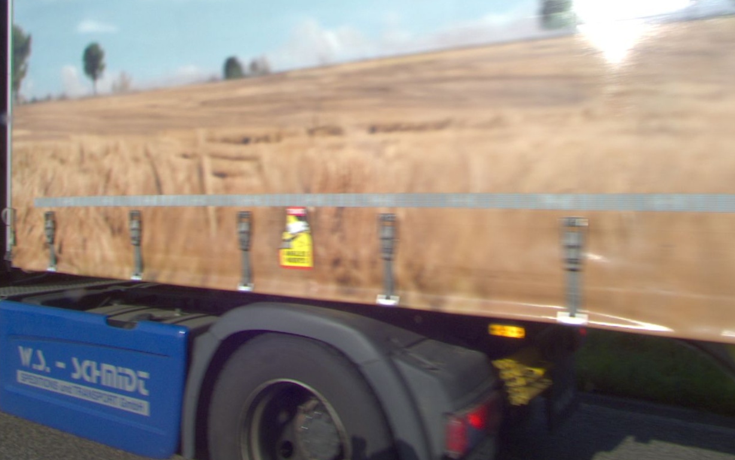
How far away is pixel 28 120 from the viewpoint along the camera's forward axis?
10.8ft

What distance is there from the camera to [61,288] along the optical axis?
3.88 metres

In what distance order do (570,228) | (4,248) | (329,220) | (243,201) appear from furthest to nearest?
(4,248)
(329,220)
(243,201)
(570,228)

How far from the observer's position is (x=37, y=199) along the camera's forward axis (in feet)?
10.8

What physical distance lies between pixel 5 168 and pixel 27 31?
115 cm

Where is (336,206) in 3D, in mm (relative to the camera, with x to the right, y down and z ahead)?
(-115, -86, 2224)

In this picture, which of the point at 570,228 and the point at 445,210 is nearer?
the point at 445,210

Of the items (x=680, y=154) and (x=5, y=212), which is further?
(x=5, y=212)

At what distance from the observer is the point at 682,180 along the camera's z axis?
205 cm

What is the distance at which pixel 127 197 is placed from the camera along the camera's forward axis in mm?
2886

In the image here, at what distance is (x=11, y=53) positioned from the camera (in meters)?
4.05

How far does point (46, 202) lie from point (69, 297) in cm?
82

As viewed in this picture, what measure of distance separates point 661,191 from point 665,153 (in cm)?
15

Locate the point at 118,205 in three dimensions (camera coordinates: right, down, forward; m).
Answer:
(-1.22, -0.12, 2.89)

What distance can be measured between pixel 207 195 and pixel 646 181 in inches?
69.4

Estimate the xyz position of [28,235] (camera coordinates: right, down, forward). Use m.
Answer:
(-1.90, 0.02, 3.31)

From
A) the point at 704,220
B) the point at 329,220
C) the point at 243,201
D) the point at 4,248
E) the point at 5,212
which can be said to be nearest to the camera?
the point at 704,220

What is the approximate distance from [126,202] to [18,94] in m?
1.12

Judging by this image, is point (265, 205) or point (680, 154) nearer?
point (680, 154)

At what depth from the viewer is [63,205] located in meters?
3.14

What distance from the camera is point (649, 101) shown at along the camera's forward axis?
2167 millimetres

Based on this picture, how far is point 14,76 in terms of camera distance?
3.36m

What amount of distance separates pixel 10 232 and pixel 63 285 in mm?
869
